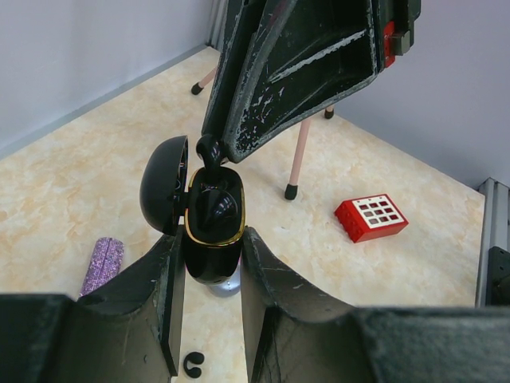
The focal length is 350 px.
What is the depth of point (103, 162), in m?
0.556
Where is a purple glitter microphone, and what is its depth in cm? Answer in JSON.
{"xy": [107, 251], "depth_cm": 41.8}
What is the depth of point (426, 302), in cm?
50.9
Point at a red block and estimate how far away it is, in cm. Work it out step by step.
Position in the image: (370, 217)
Edge pixels: (341, 223), (399, 210)
Apparent size = sqrt((399 - 341)^2 + (223 - 210)^2) = 59 px
Actual size: about 10.2 cm
Distance from the camera = focal length * actual size / apparent size = 350 * 10.2 / 59 = 60.5 cm
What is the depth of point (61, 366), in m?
0.035
